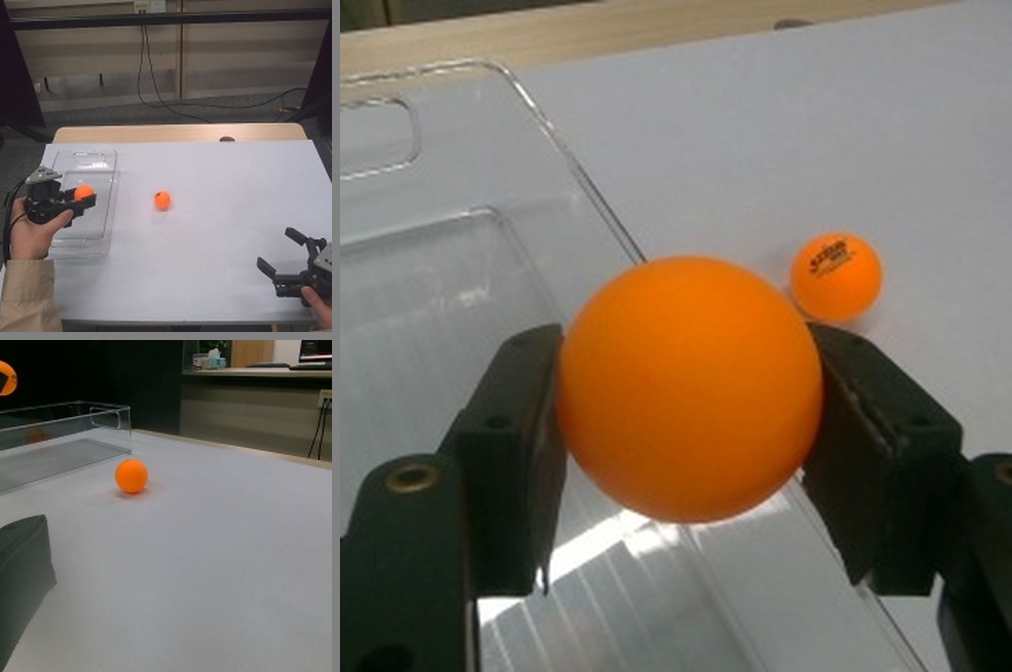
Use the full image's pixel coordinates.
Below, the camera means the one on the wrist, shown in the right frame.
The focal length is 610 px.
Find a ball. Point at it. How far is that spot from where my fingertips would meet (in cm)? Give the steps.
Where the fingertips would meet: at (674, 376), depth ≈ 11.4 cm
Ball: at (688, 387), depth ≈ 7.0 cm
Forward = object depth − fingertip depth = 7.0 − 11.4 = -4.4 cm
Right of the fingertips ≈ -0.2 cm
Down from the fingertips ≈ -0.2 cm
Total distance = √(forward² + right² + down²) = √((-4.4)² + (-0.2)² + (-0.2)²) = 4.4 cm
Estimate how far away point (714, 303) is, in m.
0.075
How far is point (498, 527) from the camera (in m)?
0.073
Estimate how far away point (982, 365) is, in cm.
28.8
